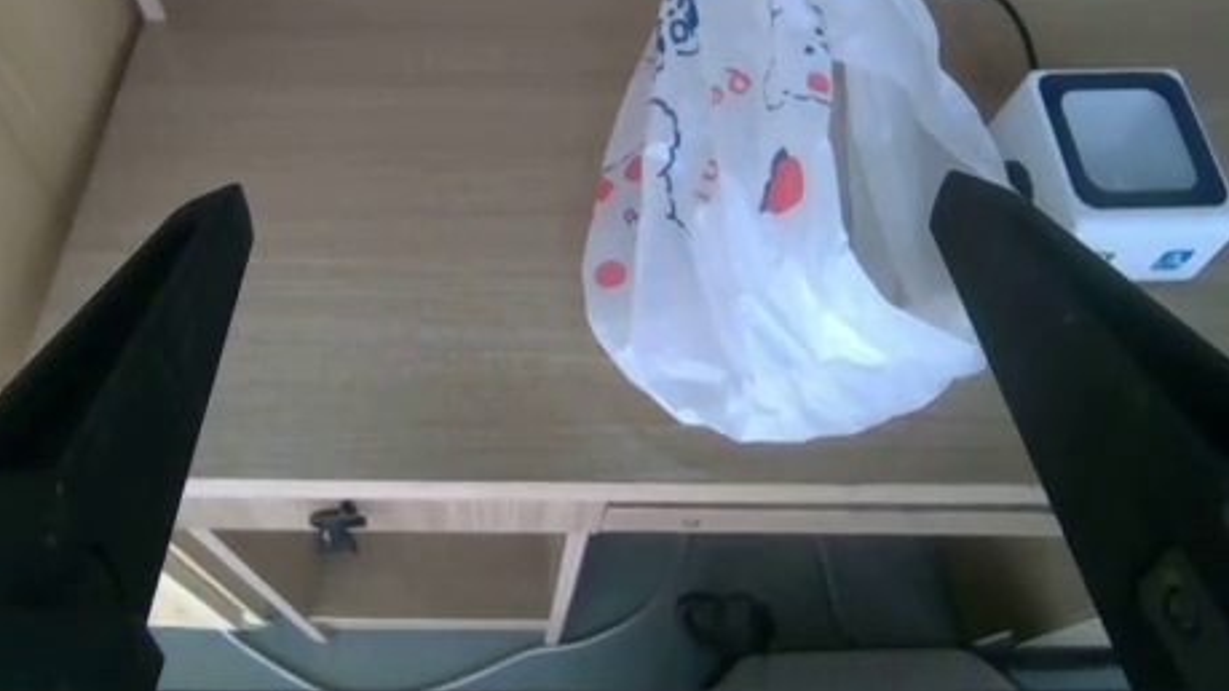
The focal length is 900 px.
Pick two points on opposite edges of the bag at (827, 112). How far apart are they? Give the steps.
Actual size ~ 20.6 cm
Opposite edges: (628, 92), (982, 128)
Size in the image = sqrt((982 - 628)**2 + (128 - 92)**2) = 356 px
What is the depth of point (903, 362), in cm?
38.9
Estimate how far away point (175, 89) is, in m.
0.590
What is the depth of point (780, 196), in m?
0.386
